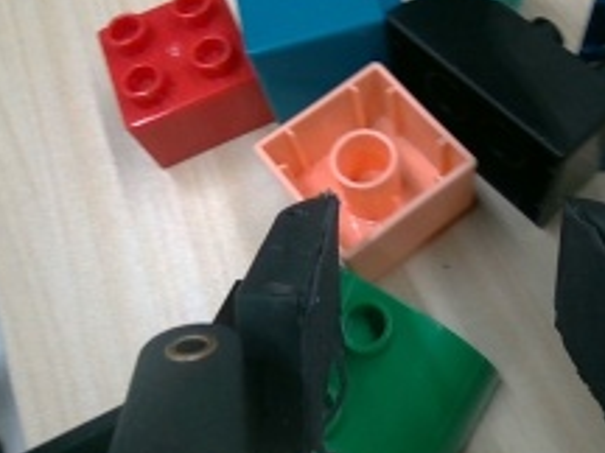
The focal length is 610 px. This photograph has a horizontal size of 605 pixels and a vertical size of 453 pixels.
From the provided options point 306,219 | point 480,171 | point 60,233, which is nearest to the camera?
point 306,219

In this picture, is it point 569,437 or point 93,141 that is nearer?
point 569,437

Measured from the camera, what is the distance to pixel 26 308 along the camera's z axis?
0.485 ft

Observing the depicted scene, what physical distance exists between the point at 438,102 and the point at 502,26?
2.0 centimetres

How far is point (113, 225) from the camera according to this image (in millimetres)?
152

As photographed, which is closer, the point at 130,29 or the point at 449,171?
the point at 449,171

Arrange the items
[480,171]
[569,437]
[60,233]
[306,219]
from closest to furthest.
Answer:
[306,219]
[569,437]
[480,171]
[60,233]

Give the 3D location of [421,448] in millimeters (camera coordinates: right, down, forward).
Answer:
(21, 38, 104)

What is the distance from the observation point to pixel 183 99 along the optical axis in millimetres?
138

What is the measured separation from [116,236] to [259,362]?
0.087 metres

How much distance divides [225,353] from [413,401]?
0.159ft

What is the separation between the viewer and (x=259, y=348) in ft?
0.237

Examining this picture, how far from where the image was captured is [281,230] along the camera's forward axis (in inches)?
3.44

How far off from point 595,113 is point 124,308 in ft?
0.349

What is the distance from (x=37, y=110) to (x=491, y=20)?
12.0cm

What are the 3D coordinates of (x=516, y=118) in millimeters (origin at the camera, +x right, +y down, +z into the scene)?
(39, -19, 105)

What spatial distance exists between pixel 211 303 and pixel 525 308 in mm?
67

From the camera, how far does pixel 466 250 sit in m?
0.129

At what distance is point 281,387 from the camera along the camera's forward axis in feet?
0.240

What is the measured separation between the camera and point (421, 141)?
0.400 ft

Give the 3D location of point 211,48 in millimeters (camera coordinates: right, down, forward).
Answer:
(-20, -40, 141)

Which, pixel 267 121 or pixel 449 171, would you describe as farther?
pixel 267 121

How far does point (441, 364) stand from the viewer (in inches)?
4.19
